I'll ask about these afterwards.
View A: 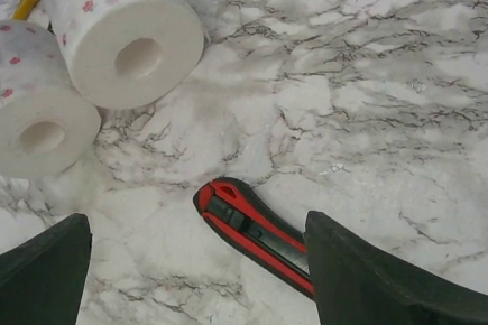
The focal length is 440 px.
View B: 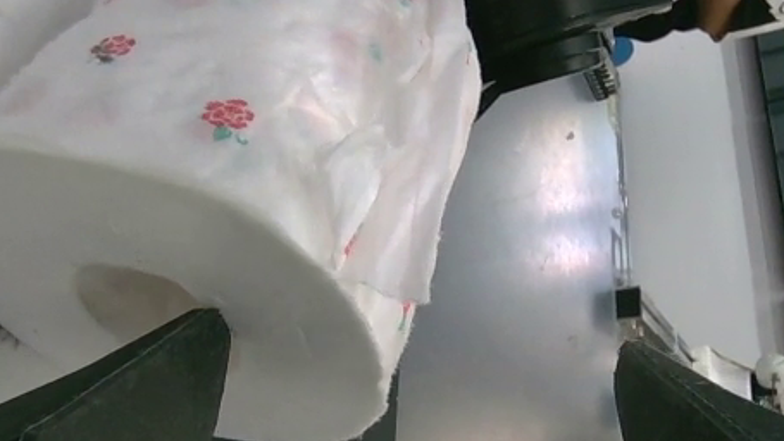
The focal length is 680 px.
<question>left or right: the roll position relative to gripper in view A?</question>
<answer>Left</answer>
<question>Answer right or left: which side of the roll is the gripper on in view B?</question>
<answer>Right</answer>
